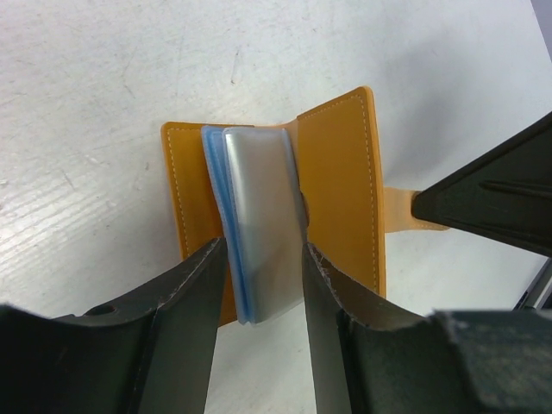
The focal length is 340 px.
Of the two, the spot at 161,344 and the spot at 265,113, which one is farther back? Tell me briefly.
That would be the spot at 265,113.

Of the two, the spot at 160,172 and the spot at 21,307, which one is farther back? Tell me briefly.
That would be the spot at 160,172.

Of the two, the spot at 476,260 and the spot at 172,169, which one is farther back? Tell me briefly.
That would be the spot at 476,260.

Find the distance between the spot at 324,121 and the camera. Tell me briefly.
That's 6.1 inches.

